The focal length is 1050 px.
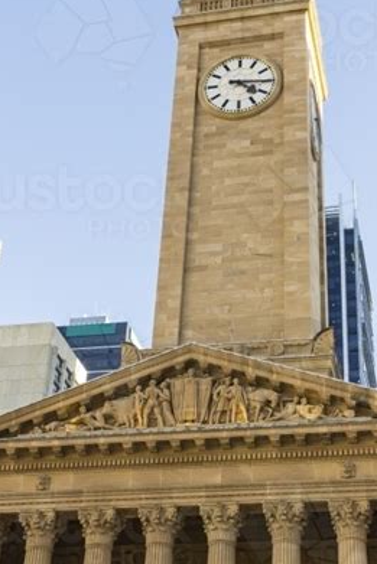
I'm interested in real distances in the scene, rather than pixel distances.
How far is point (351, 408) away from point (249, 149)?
20.7 metres

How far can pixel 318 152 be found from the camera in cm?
5869

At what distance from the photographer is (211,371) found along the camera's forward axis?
41218mm

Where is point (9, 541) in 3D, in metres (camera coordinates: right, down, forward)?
(-7.17, 10.40, 42.26)

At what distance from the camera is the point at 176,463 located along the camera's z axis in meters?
39.6

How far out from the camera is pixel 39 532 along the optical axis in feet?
131

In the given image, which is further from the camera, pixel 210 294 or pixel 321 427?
pixel 210 294

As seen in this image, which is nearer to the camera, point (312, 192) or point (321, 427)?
point (321, 427)

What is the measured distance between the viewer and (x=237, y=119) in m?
56.7

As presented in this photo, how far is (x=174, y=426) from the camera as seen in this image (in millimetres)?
39880

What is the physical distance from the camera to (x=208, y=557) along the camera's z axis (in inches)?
1510

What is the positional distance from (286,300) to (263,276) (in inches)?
82.8

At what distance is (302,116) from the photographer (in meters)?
55.0

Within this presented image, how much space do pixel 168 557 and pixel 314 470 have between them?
6239mm

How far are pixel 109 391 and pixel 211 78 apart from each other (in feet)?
77.4

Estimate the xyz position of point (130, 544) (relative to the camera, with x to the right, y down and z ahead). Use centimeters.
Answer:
(-238, 1083, 4346)

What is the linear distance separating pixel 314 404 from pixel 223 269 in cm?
1420

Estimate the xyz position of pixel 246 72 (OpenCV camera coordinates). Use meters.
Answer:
(3.21, -11.65, 58.29)

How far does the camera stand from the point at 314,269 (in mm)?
51646

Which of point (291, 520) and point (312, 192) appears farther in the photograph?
point (312, 192)

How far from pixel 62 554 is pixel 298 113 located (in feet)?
83.9
